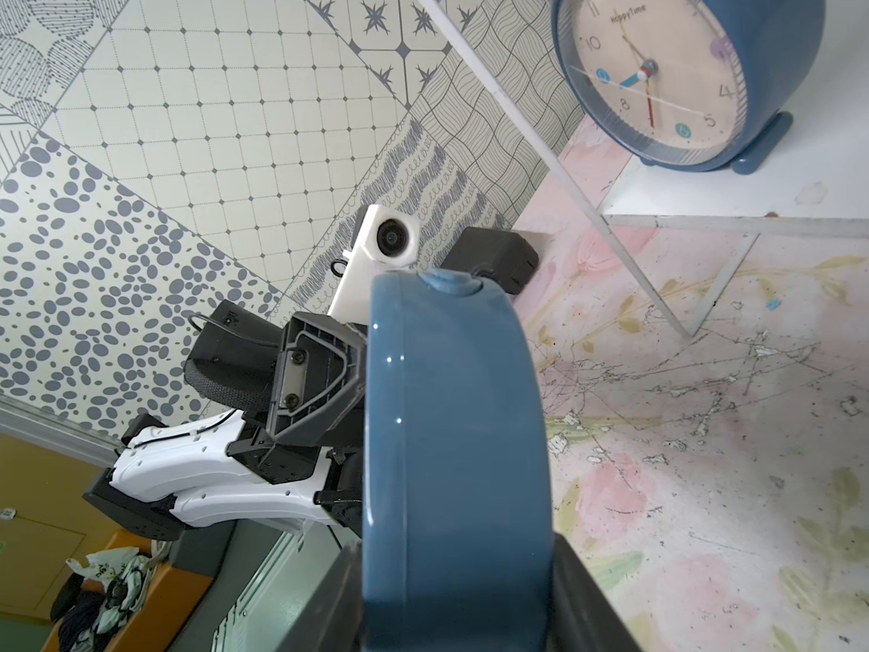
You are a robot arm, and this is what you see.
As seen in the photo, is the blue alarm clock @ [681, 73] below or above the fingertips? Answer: above
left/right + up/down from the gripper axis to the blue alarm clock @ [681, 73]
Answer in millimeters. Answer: right by 111 mm; up by 111 mm
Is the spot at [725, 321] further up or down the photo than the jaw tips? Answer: up
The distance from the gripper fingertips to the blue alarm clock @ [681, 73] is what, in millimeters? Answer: 223 mm
